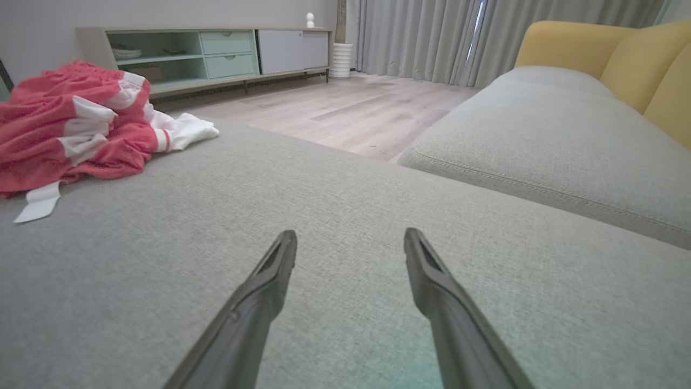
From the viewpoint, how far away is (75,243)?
18.1 cm

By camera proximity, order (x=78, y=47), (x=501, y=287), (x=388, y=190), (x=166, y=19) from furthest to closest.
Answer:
(x=166, y=19)
(x=78, y=47)
(x=388, y=190)
(x=501, y=287)

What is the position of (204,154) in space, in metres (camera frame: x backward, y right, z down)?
(-0.309, -0.165, -0.072)

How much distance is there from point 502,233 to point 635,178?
351mm

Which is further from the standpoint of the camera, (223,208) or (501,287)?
(223,208)

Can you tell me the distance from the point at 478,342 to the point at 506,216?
7.97 inches

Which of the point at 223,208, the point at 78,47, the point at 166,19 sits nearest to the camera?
the point at 223,208

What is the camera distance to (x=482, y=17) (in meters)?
2.724

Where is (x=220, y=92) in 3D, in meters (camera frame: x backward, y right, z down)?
(-2.305, -1.096, -1.082)

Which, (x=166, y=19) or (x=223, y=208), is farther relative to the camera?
(x=166, y=19)

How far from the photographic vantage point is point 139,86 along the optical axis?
30.5 cm

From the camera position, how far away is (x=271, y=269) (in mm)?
84

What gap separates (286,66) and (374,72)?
169.8 cm

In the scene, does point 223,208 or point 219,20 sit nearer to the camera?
point 223,208

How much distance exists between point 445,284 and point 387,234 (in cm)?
11.7

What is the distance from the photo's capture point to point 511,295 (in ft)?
0.501

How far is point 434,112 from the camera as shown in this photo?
203.3 centimetres

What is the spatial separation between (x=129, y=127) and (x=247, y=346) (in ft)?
1.092

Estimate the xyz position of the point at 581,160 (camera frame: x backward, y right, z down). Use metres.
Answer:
(-0.404, 0.368, -0.088)

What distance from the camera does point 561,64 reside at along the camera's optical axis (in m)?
1.917

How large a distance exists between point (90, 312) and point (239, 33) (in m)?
2.328

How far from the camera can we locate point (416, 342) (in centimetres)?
12.8

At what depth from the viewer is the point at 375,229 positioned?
7.82 inches
